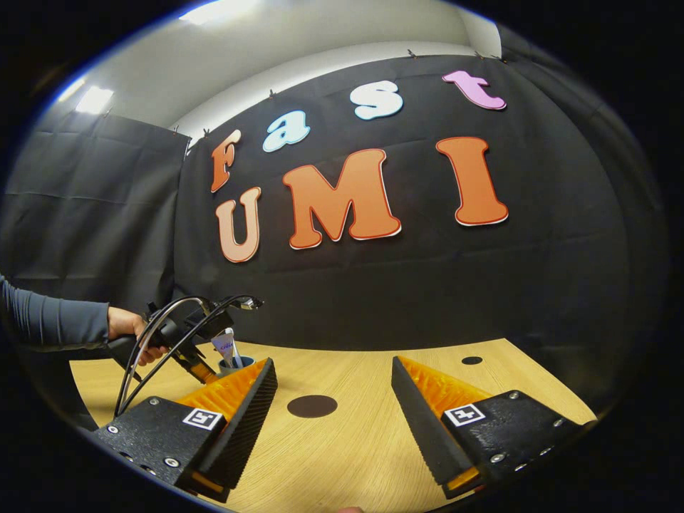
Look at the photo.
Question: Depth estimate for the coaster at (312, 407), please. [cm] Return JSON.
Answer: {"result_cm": 31.8}

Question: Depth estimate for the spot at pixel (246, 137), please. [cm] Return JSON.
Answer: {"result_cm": 86.5}

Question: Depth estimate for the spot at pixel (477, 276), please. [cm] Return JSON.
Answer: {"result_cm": 52.3}

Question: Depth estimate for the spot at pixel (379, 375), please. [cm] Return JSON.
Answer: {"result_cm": 44.4}

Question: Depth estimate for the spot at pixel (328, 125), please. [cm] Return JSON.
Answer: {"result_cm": 68.7}

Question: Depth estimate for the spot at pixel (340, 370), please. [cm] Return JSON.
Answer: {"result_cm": 49.6}

